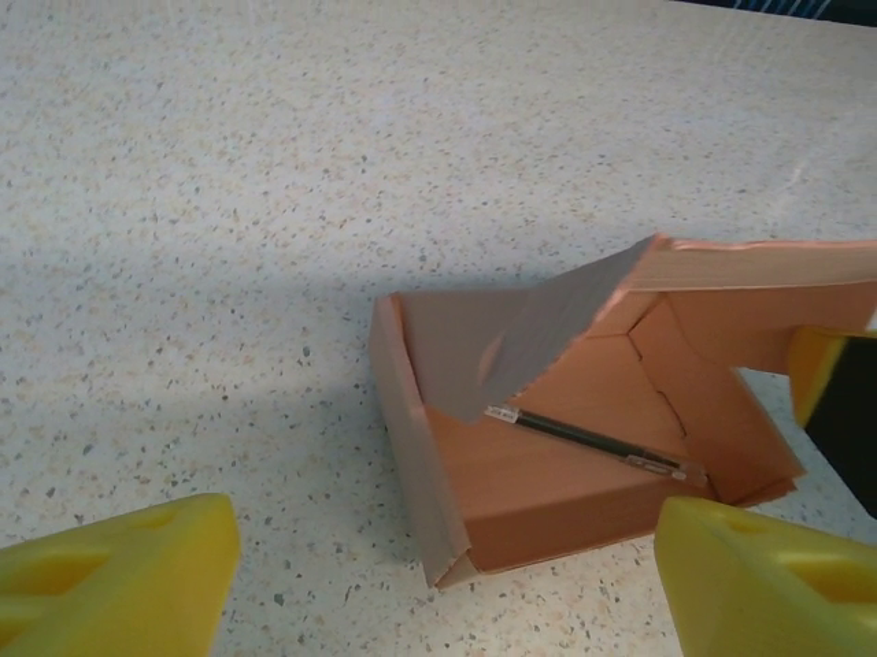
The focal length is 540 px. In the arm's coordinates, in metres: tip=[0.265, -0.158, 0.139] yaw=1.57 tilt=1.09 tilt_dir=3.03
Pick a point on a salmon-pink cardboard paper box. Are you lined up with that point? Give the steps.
Salmon-pink cardboard paper box: pixel (625, 348)
Going straight down, the gripper lands at: (372, 612)
Gap right in the image ~ 0.123 m
Gap up in the image ~ 0.129 m
Image right, in the arm's axes = (cos(yaw), sin(yaw)) = (cos(1.57), sin(1.57)) = (0.001, 1.000)
Image up, in the arm's axes = (-sin(yaw), cos(yaw)) = (-1.000, 0.001)
Move = gap right * image right + gap up * image up = 0.123 * (0.001, 1.000) + 0.129 * (-1.000, 0.001) = (-0.129, 0.123) m
Target = tip + move = (0.265, -0.158) + (-0.129, 0.123) = (0.136, -0.035) m
Distance to move = sqrt((-0.129)**2 + 0.123**2) = 0.178 m
Lined up (within 0.02 m)? 0.178 >= 0.02, so no
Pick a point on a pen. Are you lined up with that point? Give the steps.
Pen: pixel (647, 459)
Going straight down, the gripper lands at: (372, 612)
Gap right in the image ~ 0.121 m
Gap up in the image ~ 0.066 m
Image right, in the arm's axes = (cos(yaw), sin(yaw)) = (cos(1.57), sin(1.57)) = (0.001, 1.000)
Image up, in the arm's axes = (-sin(yaw), cos(yaw)) = (-1.000, 0.001)
Move = gap right * image right + gap up * image up = 0.121 * (0.001, 1.000) + 0.066 * (-1.000, 0.001) = (-0.066, 0.121) m
Target = tip + move = (0.265, -0.158) + (-0.066, 0.121) = (0.199, -0.037) m
Distance to move = sqrt((-0.066)**2 + 0.121**2) = 0.138 m
Lined up (within 0.02 m)? 0.138 >= 0.02, so no
